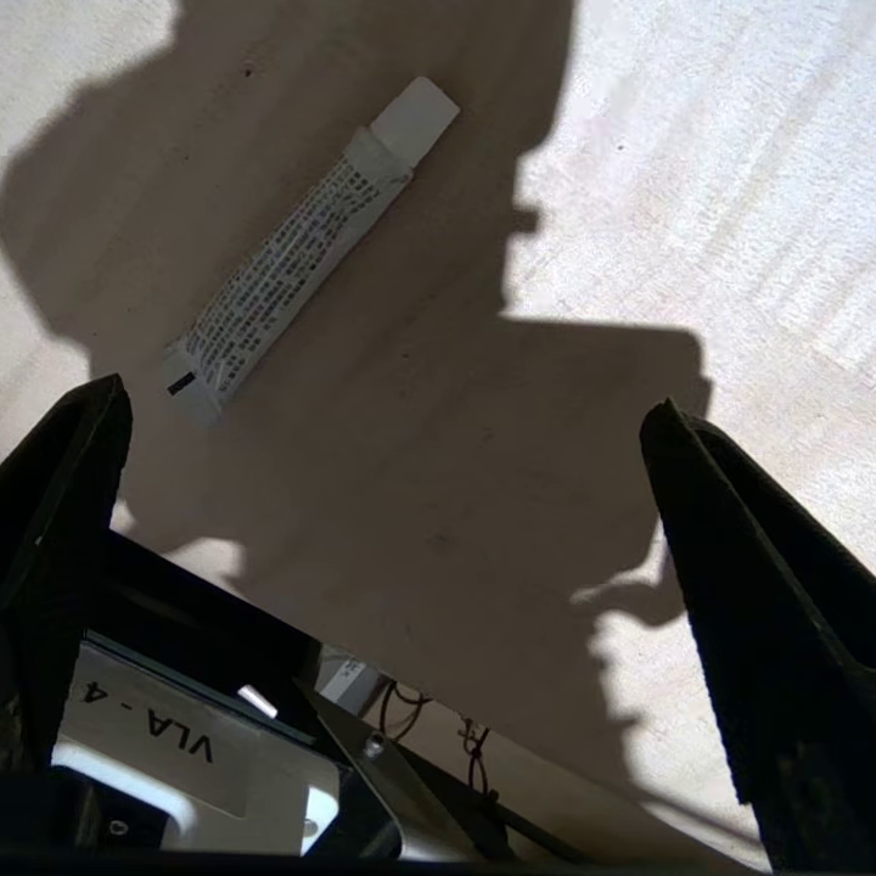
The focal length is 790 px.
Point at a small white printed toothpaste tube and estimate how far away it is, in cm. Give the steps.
Pixel: (304, 251)
Endpoints: (175, 402), (435, 86)
Size in the image = √((435 - 175)² + (402 - 86)²) = 409 px
Real size ≈ 7.5 cm
Depth = focal length × real size / size in the image = 790 × 7.5 / 409 = 14.5 cm
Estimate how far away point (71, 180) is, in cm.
14.1
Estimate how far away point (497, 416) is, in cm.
15.5
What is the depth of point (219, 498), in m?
0.170
